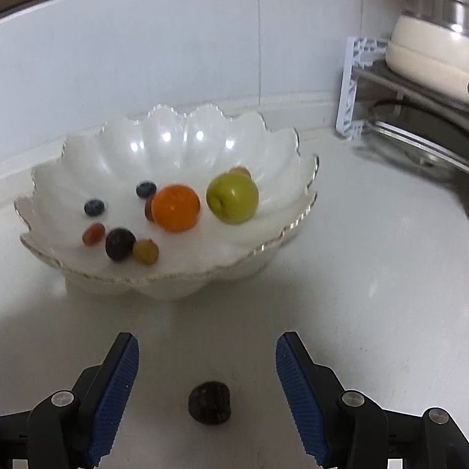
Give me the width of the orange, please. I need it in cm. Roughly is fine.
~5 cm
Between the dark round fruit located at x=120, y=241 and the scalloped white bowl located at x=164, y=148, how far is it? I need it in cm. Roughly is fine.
~16 cm
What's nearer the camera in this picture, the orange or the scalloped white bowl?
The orange
